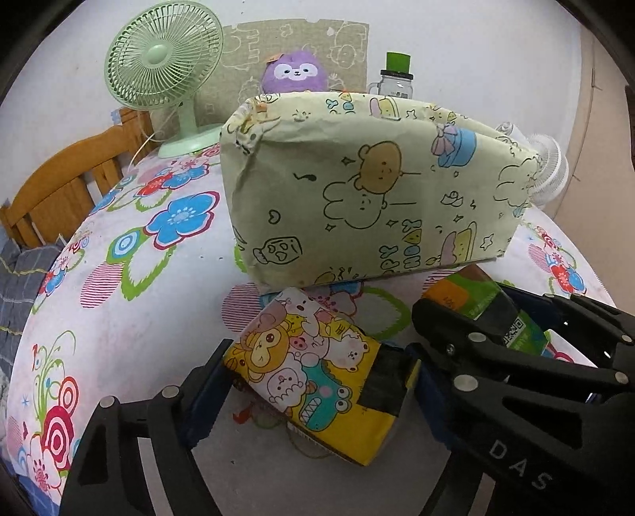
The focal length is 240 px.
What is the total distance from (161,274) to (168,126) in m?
0.542

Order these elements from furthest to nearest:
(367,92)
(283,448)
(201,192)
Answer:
(367,92) > (201,192) > (283,448)

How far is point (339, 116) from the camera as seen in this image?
0.075 meters

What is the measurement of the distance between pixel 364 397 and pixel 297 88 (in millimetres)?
508

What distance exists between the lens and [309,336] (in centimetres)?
10.0

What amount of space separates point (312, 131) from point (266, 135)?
16 mm

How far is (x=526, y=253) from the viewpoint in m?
0.177

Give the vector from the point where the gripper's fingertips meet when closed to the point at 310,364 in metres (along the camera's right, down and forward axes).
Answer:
(-0.003, -0.001, -0.040)

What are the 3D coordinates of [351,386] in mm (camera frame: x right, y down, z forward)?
(12, 41, 86)

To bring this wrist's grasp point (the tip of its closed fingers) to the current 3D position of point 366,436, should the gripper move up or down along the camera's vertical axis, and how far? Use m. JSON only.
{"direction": "down", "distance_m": 0.023}

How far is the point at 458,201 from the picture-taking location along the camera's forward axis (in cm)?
11.0

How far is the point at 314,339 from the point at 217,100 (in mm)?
618

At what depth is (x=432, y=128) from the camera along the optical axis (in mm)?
80

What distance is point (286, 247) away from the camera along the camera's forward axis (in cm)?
11.2

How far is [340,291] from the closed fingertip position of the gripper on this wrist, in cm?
3.4

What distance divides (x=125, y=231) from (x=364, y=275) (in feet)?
0.828

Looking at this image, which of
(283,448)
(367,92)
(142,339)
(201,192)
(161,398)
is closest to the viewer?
(161,398)

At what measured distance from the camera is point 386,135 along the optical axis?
7.9cm

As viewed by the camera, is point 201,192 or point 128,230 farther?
point 201,192

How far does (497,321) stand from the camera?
0.096m

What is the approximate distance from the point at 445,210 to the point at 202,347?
152mm

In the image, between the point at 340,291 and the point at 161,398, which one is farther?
the point at 340,291

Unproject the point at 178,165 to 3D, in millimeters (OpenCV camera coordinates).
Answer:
(-233, -185, 323)

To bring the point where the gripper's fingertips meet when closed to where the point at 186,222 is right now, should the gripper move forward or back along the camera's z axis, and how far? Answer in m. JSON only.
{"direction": "forward", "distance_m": 0.072}

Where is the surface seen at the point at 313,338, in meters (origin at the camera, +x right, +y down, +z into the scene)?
(-0.003, 0.026, 0.100)

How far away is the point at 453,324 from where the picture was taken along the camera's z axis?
91 millimetres

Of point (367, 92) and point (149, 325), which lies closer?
point (149, 325)
